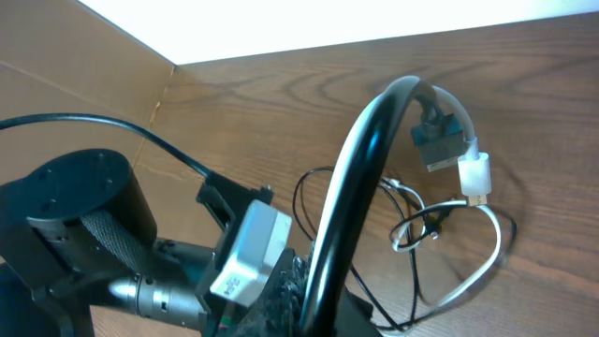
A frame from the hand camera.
please estimate depth for pixel [271, 130]
(Unit: mm) Answer: ~642 mm
Length of the straight line joining pixel [241, 76] and pixel [346, 109], in mm? Answer: ~335 mm
Say the depth of pixel [424, 320]. (Unit: mm) Answer: ~385 mm
Please report the distance between the lens and pixel [462, 230]. (Unit: mm) Answer: ~392 mm
Between pixel [346, 109] and pixel [290, 86], what's closest to the camera? Answer: Pixel [346, 109]
